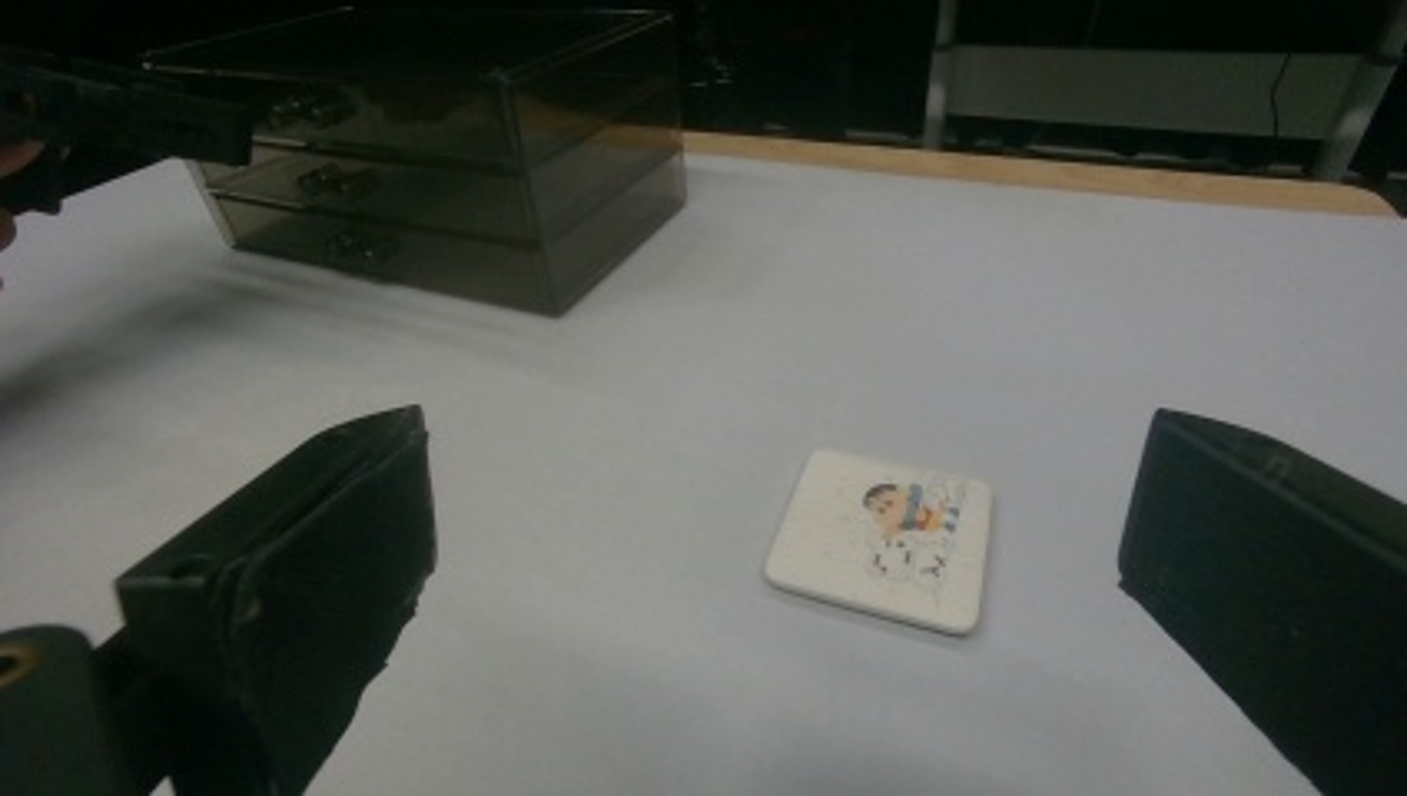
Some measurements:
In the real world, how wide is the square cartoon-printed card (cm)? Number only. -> 5.7
